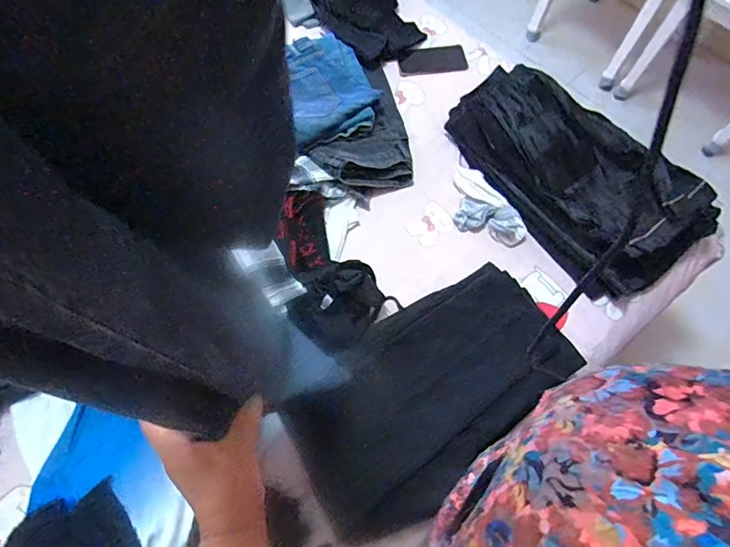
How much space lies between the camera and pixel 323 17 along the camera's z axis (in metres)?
1.107

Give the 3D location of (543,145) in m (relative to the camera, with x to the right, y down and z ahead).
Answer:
(0.365, -0.263, 0.907)

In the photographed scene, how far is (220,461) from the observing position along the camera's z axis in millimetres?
346

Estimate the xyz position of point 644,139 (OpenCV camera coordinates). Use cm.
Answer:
(113.2, -54.3, 179.2)

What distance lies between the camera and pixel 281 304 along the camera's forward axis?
0.687 metres

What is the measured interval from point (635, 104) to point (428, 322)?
61.94 inches

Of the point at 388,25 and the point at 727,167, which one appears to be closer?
the point at 388,25

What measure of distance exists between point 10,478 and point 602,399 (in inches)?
33.93

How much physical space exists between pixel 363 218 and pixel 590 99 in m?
1.452

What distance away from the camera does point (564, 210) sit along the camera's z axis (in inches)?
33.92

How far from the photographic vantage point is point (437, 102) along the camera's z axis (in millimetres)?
1052

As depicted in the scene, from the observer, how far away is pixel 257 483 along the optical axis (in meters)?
0.354

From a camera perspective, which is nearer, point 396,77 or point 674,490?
point 674,490

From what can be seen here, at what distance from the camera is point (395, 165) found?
3.009 feet

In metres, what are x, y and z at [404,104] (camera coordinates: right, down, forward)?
(0.095, -0.400, 1.049)

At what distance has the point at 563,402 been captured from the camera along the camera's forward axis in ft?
0.888

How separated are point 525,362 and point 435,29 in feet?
2.882

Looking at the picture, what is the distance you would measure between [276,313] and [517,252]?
1.606ft

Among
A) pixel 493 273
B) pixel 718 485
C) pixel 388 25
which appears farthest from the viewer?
pixel 388 25

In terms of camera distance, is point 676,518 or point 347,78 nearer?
point 676,518

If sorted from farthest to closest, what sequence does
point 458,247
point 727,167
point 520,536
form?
point 727,167 > point 458,247 > point 520,536

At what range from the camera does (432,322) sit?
0.810m

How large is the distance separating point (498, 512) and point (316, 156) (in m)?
0.758
